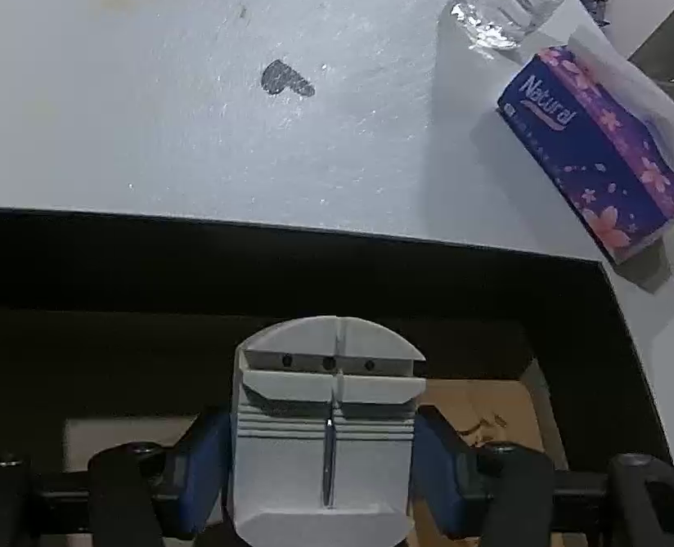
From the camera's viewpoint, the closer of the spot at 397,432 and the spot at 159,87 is the spot at 397,432.
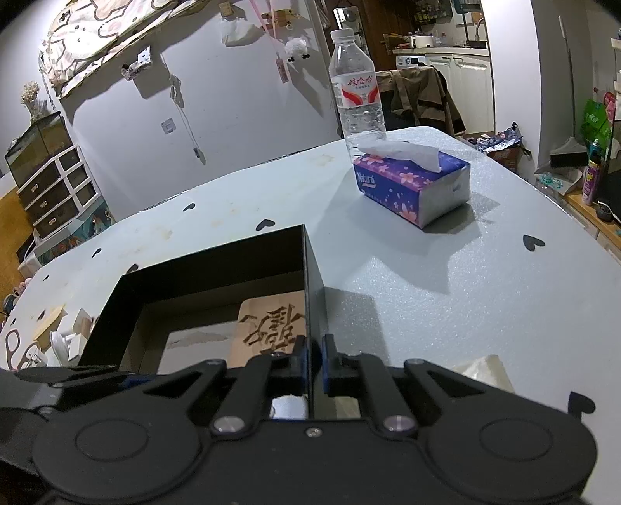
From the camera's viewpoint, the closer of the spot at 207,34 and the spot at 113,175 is the spot at 207,34.
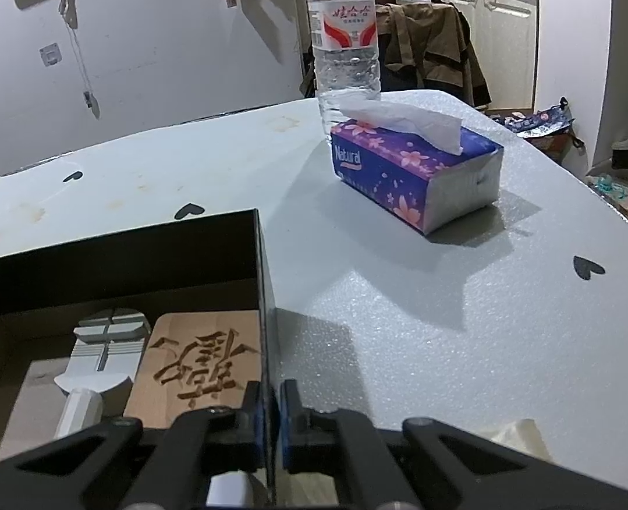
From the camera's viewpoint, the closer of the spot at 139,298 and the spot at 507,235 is the spot at 139,298.
